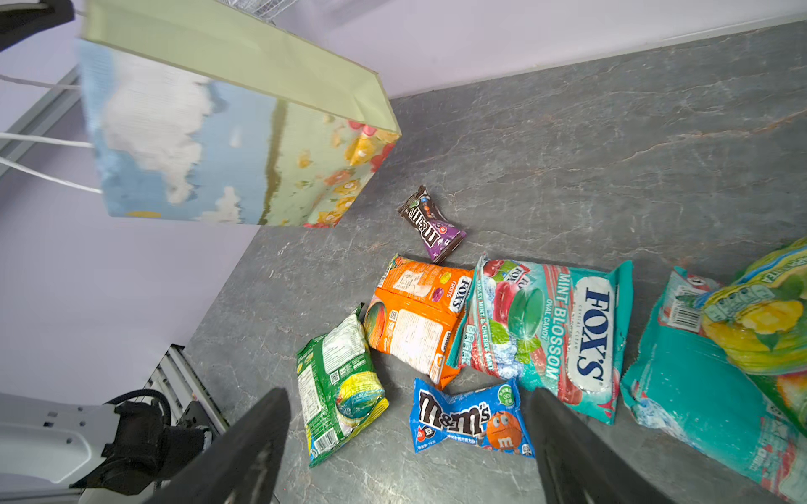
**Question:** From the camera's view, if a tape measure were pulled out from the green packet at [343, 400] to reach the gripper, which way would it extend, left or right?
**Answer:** right

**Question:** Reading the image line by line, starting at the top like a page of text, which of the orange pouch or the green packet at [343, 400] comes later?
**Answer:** the green packet

